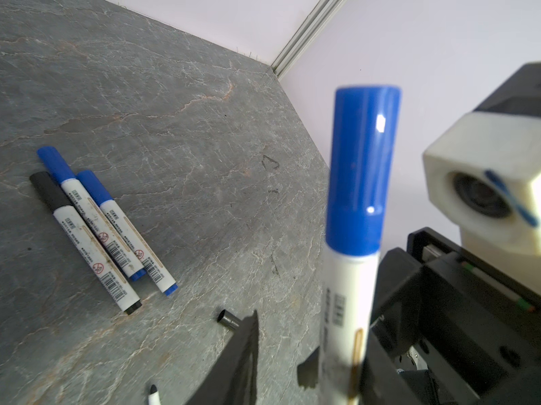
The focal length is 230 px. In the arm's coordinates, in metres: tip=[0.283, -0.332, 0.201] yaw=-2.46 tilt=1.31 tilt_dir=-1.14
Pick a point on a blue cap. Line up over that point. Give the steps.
Blue cap: pixel (362, 158)
Spot straight below the gripper: (148, 382)
Error right in the picture ≈ -0.041 m, ignoring height (the point only appears right of the landing spot because of the viewpoint)
Error up in the picture ≈ 0.010 m
Picture right, in the arm's axes = (cos(yaw), sin(yaw)) = (cos(-2.46), sin(-2.46)) = (-0.777, -0.630)
Picture up, in the arm's axes = (-sin(yaw), cos(yaw)) = (0.630, -0.777)
Move = error right × picture right + error up × picture up = -0.041 × (-0.777, -0.630) + 0.010 × (0.630, -0.777) = (0.038, 0.018) m
Goal = tip + move = (0.283, -0.332) + (0.038, 0.018) = (0.321, -0.314) m
Distance to move = √(0.038² + 0.018²) = 0.042 m
Already lined up (within 0.02 m)? 0.042 ≥ 0.02, so no
